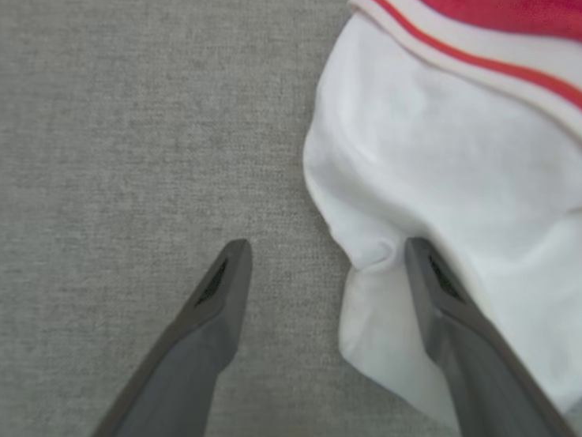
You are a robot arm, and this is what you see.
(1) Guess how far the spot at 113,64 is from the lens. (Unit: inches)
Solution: 5.2
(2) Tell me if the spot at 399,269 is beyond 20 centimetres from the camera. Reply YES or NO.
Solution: NO
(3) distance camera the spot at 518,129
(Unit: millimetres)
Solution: 86
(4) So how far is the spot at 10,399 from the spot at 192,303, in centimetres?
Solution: 6.5
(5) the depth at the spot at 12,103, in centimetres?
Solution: 13.1
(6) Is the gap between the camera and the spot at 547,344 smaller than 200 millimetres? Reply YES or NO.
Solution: YES
